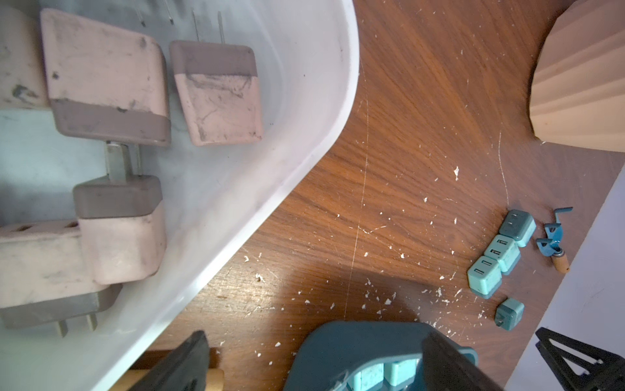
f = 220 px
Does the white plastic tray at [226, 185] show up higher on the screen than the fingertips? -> yes
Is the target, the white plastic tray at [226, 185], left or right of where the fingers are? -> left
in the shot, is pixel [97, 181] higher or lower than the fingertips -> higher
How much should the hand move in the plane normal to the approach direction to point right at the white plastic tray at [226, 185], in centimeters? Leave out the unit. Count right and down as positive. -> -5.8, -3.3
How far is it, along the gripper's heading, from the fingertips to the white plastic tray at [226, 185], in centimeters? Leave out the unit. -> 7.5
